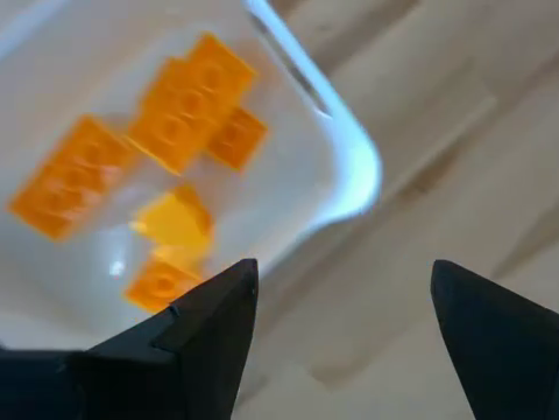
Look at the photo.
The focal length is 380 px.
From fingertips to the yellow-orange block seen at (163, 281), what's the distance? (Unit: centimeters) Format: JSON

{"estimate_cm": 15.8}

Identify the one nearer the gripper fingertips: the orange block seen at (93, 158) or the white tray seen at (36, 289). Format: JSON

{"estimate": "orange block"}

